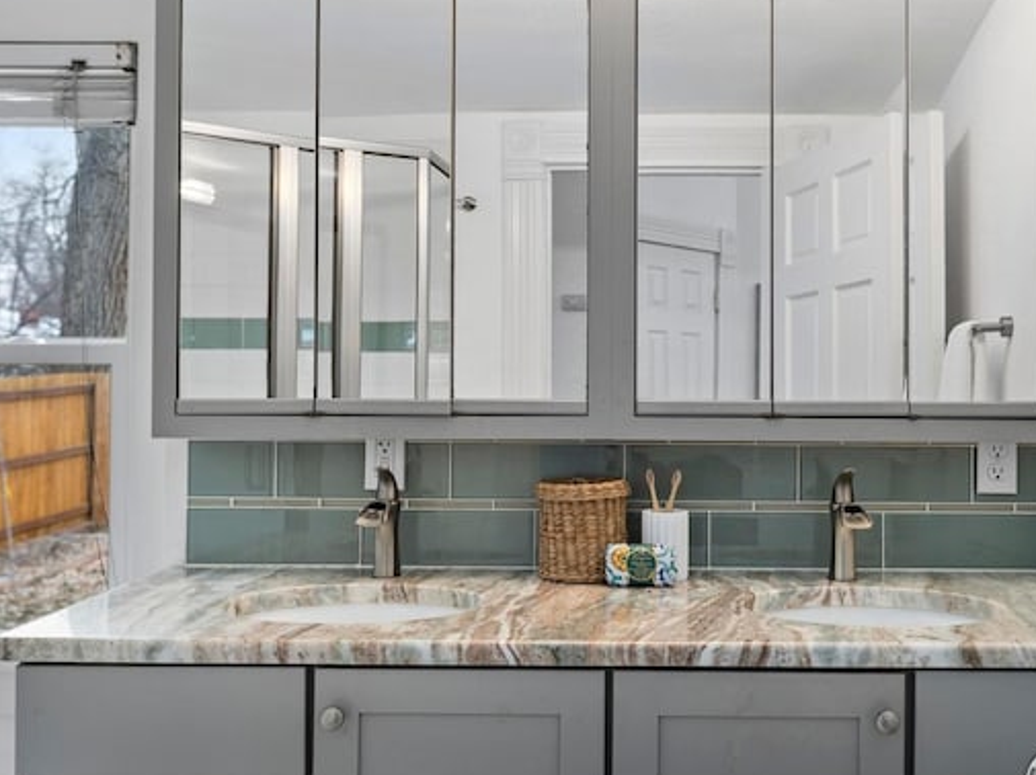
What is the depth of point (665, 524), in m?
1.888
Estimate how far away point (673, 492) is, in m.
1.939
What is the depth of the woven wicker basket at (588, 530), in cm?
188.6
